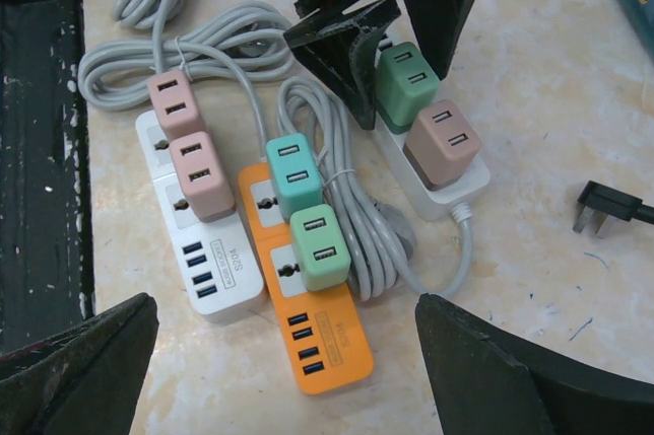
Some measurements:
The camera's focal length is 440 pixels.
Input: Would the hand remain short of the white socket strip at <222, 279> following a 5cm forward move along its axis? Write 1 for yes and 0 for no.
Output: 1
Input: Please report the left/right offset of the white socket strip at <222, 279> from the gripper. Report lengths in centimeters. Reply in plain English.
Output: I need to move sideways to line up with the white socket strip at <222, 279>, and the move is 4.5cm to the left.
